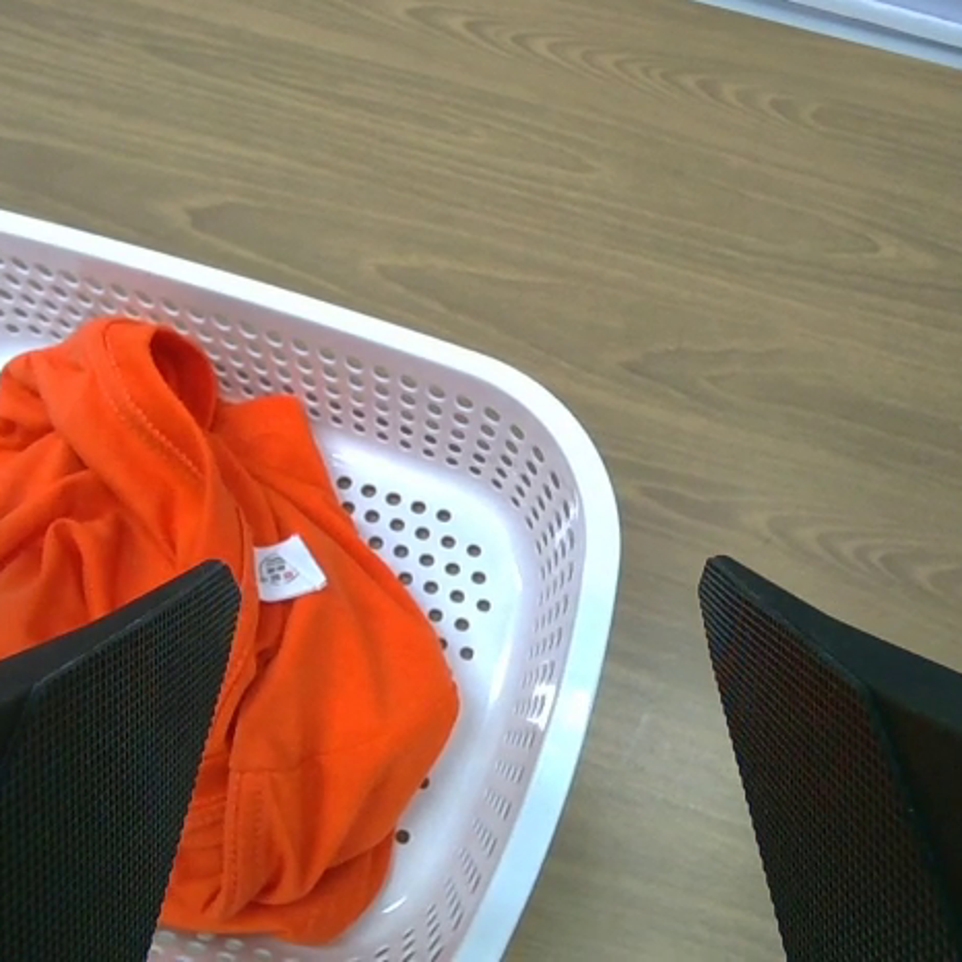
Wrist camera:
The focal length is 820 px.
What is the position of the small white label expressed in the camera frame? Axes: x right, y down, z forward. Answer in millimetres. (-73, 37, 293)
